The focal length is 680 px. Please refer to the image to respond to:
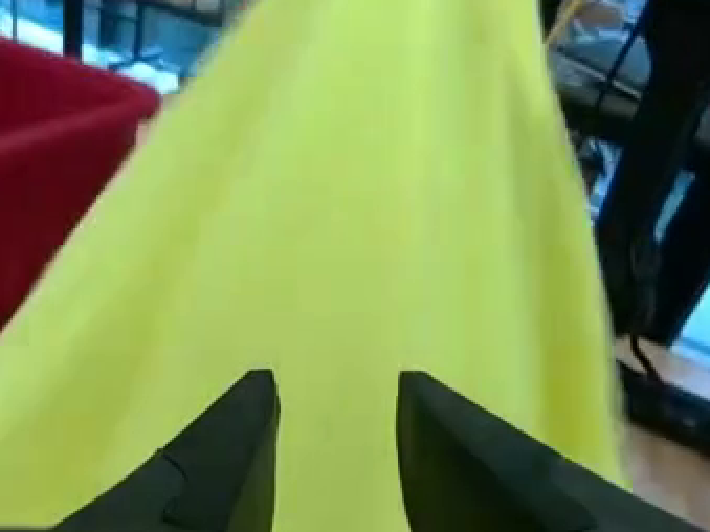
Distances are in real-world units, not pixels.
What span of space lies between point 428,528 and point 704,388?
0.749m

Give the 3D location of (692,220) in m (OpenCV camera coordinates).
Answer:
(0.454, -0.060, 0.987)

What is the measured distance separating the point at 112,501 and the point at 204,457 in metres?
0.012

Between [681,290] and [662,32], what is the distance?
574 millimetres

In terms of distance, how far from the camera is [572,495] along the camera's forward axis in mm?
69

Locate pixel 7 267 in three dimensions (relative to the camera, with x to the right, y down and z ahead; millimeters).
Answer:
(-264, 1, 487)

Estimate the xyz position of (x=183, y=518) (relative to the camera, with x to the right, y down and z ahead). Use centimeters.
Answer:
(-1.6, 2.4, 6.1)

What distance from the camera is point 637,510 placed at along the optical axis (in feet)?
0.220

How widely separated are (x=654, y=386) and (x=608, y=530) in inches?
28.26

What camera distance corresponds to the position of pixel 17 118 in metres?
0.632

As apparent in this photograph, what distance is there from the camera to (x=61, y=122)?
1.613ft

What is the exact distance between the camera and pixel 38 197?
1.601 ft

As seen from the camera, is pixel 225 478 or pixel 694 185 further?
pixel 694 185

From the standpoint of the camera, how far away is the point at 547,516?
0.216 ft

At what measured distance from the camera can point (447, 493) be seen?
0.291 ft

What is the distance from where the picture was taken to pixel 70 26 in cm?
260.1

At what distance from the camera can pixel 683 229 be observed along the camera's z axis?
39.21 inches

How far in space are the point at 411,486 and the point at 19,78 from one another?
646 mm

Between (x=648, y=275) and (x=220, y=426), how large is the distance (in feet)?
2.102
